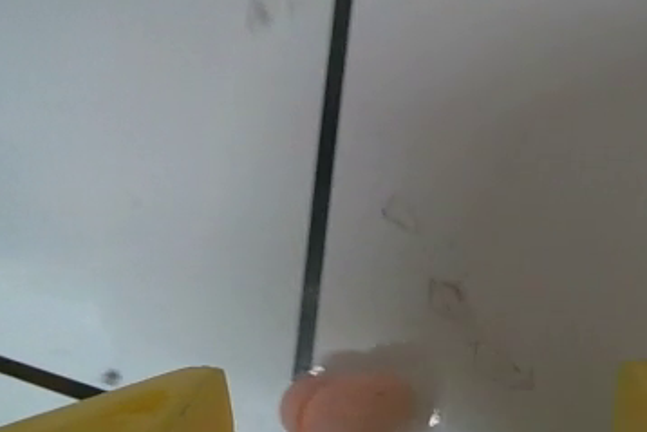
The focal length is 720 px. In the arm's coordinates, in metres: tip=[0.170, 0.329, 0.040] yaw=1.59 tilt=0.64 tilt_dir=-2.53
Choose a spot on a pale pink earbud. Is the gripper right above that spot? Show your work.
Pale pink earbud: at (347, 422)
Where the gripper would land: (487, 348)
Gap right in the image: about -0.024 m
Gap up in the image: about -0.014 m
Image right, in the arm's axes = (cos(yaw), sin(yaw)) = (cos(1.59), sin(1.59)) = (-0.019, 1.000)
Image up, in the arm's axes = (-sin(yaw), cos(yaw)) = (-1.000, -0.019)
Move = gap right * image right + gap up * image up = -0.024 * (-0.019, 1.000) + (-0.014) * (-1.000, -0.019) = (0.014, -0.024) m
Target = tip + move = (0.170, 0.329) + (0.014, -0.024) = (0.184, 0.305) m
Length of the move = sqrt(0.014^2 + (-0.024)^2) = 0.028 m
Lined up (within 0.02 m)? 0.028 >= 0.02, so no
